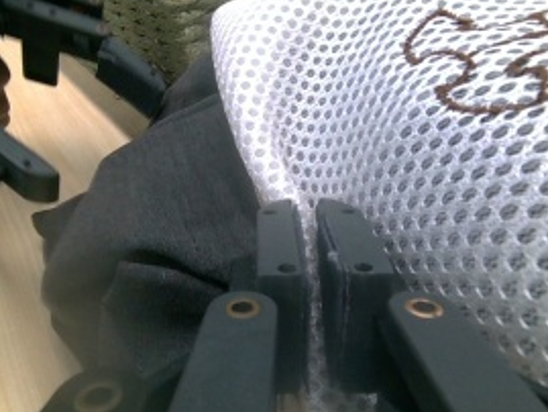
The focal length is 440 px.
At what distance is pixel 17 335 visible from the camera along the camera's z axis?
24.1 cm

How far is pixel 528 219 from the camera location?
7.8 centimetres

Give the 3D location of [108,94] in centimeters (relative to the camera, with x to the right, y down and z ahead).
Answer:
(-14.4, -9.7, 38.2)

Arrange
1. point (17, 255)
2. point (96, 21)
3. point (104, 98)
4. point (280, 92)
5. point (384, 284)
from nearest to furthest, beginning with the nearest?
point (384, 284) → point (280, 92) → point (96, 21) → point (17, 255) → point (104, 98)

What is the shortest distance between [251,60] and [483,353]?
11.9 centimetres

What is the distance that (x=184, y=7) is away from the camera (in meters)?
0.230

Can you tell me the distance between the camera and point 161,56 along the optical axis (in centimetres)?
24.5

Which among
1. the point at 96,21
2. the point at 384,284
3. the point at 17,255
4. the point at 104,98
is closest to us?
the point at 384,284

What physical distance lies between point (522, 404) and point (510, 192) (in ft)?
0.140

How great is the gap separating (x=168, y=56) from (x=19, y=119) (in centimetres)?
21.0

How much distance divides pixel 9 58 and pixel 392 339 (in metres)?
0.516

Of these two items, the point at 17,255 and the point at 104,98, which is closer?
the point at 17,255

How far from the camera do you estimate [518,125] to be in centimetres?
8.6

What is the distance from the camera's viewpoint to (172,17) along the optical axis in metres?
0.228

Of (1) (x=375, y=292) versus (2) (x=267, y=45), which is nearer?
(1) (x=375, y=292)

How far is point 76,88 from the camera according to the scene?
0.398 metres

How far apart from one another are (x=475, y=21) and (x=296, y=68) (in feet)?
0.186

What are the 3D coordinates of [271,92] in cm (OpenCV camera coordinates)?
(-0.1, -3.7, 14.5)

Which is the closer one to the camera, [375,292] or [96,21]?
[375,292]

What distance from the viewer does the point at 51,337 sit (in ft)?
0.780

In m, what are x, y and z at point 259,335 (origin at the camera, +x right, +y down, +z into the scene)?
(-0.002, 0.019, 0.063)

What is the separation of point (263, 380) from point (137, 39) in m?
0.245

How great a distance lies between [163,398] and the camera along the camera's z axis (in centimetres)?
5.8
